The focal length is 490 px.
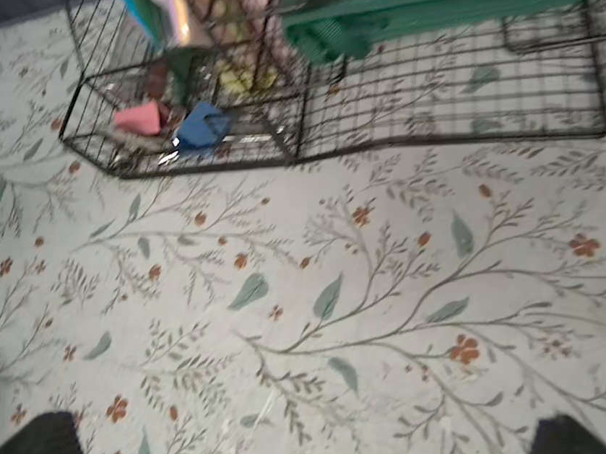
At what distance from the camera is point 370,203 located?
14.16 inches

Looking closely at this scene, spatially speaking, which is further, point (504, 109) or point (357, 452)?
point (504, 109)

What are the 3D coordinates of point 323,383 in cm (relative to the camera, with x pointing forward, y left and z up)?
(32.3, -1.3, -9.1)

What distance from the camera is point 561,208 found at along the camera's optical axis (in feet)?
1.006

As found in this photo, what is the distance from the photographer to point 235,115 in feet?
1.409

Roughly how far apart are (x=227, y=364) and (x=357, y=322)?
97 millimetres

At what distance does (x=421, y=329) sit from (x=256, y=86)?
9.44 inches

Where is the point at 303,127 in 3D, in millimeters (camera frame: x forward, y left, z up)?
(400, 0, 79)

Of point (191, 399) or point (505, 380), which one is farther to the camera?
point (191, 399)

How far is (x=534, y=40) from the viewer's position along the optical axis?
351 mm

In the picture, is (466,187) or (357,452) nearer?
(357,452)

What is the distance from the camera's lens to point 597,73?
1.058 feet

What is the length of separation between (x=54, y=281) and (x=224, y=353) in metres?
0.190

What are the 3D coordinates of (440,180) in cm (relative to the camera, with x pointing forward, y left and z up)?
(34.5, -9.8, 3.2)

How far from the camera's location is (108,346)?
0.397m

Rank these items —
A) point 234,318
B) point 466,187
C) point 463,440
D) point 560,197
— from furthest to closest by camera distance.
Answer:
point 234,318, point 466,187, point 560,197, point 463,440

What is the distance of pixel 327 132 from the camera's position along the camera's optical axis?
0.393m

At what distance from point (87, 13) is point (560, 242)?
596 mm

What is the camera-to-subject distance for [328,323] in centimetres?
33.6

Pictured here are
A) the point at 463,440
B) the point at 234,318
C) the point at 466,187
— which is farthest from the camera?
the point at 234,318

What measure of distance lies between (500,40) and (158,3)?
0.262 meters

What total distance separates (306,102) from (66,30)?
1.276 ft

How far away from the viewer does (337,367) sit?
0.324 meters
